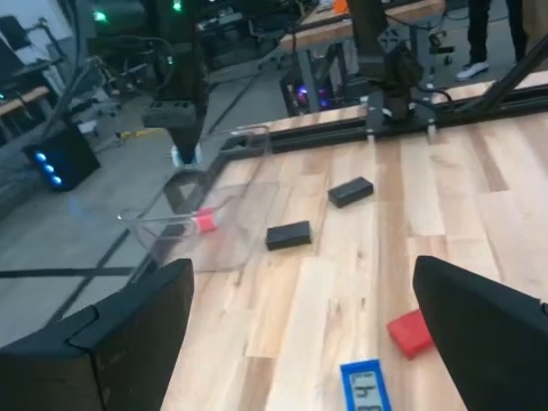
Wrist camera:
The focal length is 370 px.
Is the red block located at (408, 331) positioned to the left or right of the gripper in this frame? Reply in plain English.
I'd say right.
Report the red block located at (408, 331)'s offset above or below the gripper's aim line in the tool frame. Reply in plain English.
You need 6.6 inches down.
How far from the camera would you say the red block located at (408, 331) is? Reply in plain English.
The red block located at (408, 331) sits about 13.4 inches away.
